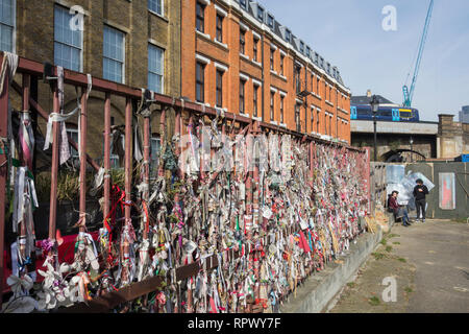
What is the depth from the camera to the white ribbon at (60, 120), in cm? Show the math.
Edge pixels: (79, 104), (43, 150)
Actual span across the view ≈ 32.5 cm
Span in pixels = √((79 − 43)² + (150 − 104)²) = 58 px
Focal length ≈ 330 px
Depth = focal length × actual span / span in pixels = 330 × 32.5 / 58 = 184.9 cm
